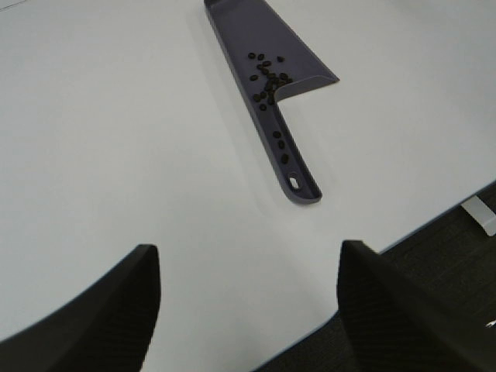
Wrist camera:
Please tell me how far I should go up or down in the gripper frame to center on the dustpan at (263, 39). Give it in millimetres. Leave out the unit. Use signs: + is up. 53
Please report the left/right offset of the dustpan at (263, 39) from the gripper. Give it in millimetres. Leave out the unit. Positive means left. -28
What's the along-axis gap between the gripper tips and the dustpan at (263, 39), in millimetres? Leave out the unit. 416
